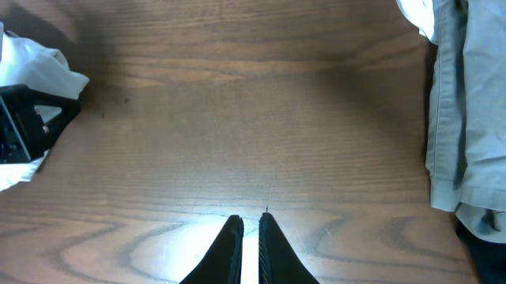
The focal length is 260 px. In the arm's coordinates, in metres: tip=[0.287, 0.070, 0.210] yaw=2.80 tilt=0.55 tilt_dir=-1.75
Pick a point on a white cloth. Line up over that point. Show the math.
White cloth: pixel (34, 64)
Going straight down, the gripper lands at: (268, 189)
Gap right in the image ≈ -0.237 m
Gap up in the image ≈ 0.130 m
Image right, in the arm's axes = (cos(yaw), sin(yaw)) = (cos(2.80), sin(2.80)) = (-0.942, 0.335)
Image up, in the arm's axes = (-sin(yaw), cos(yaw)) = (-0.335, -0.942)
Move = gap right × image right + gap up × image up = -0.237 × (-0.942, 0.335) + 0.130 × (-0.335, -0.942) = (0.180, -0.202) m
Target = tip + move = (0.287, 0.070) + (0.180, -0.202) = (0.467, -0.132) m
Distance to move = √(0.180² + (-0.202)²) = 0.271 m
Lined up before the move (within 0.02 m)? 0.271 ≥ 0.02, so no
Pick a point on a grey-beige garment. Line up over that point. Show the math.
Grey-beige garment: pixel (466, 150)
Going straight down, the gripper lands at: (268, 189)
Gap right in the image ≈ 0.201 m
Gap up in the image ≈ 0.045 m
Image right, in the arm's axes = (cos(yaw), sin(yaw)) = (cos(2.80), sin(2.80)) = (-0.942, 0.335)
Image up, in the arm's axes = (-sin(yaw), cos(yaw)) = (-0.335, -0.942)
Move = gap right × image right + gap up × image up = 0.201 × (-0.942, 0.335) + 0.045 × (-0.335, -0.942) = (-0.204, 0.025) m
Target = tip + move = (0.287, 0.070) + (-0.204, 0.025) = (0.083, 0.095) m
Distance to move = √((-0.204)² + 0.025²) = 0.206 m
Lined up before the move (within 0.02 m)? 0.206 ≥ 0.02, so no
